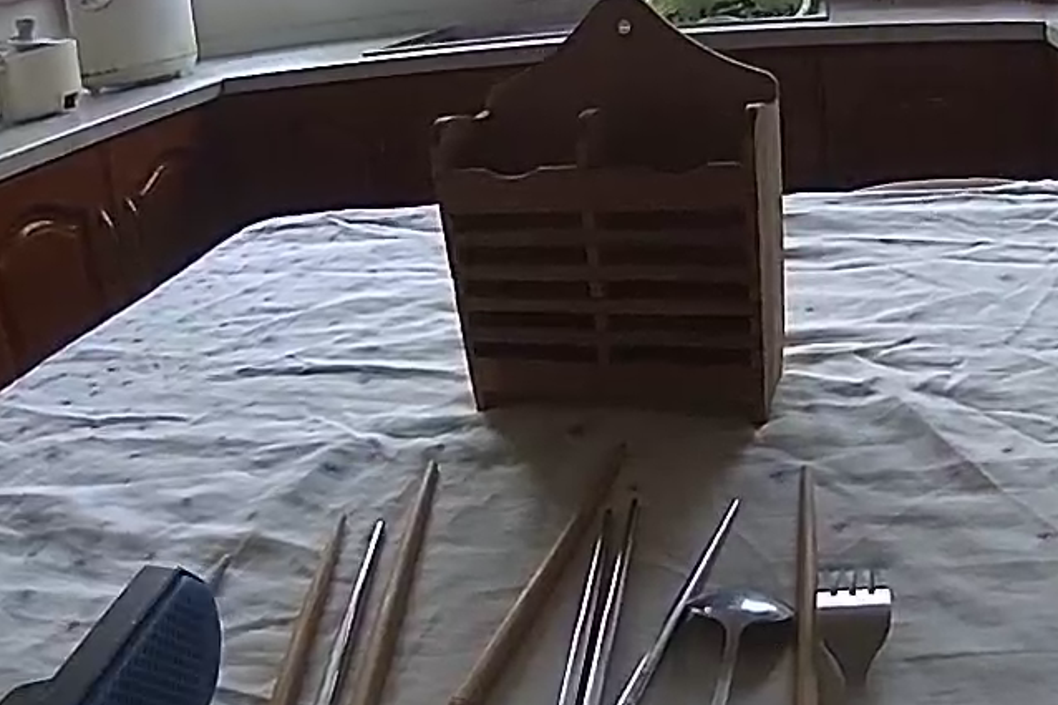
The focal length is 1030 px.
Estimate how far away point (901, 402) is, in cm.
44.7
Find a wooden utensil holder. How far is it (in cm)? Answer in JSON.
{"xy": [609, 196], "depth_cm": 43.4}
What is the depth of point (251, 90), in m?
1.721
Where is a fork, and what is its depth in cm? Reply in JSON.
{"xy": [849, 616], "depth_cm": 29.3}
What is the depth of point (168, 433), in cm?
47.6
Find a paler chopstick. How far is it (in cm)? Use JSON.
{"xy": [645, 669], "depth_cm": 29.3}
